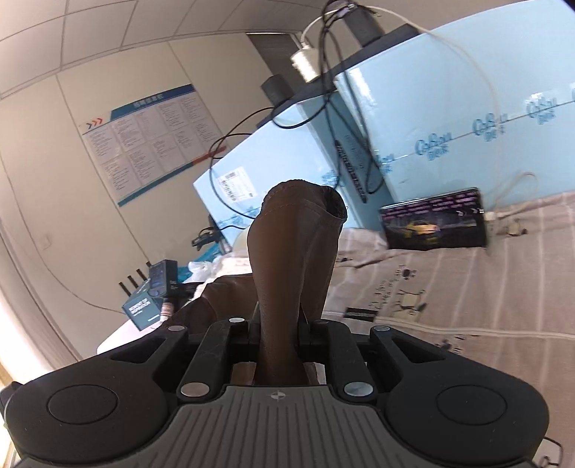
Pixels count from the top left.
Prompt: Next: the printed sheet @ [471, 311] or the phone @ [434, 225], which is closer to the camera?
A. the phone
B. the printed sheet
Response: B

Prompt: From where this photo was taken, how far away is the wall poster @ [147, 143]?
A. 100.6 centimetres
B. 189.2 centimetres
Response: B

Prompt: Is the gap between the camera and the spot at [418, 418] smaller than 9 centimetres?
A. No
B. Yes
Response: B

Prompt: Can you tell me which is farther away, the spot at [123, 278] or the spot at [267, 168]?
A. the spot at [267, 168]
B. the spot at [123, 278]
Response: B

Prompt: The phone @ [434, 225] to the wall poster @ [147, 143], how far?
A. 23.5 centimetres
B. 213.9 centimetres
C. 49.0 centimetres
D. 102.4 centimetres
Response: B

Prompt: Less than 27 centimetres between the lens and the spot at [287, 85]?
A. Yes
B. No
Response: B

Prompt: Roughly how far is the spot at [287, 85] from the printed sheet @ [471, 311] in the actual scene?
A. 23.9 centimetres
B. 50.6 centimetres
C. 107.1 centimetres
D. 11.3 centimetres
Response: B

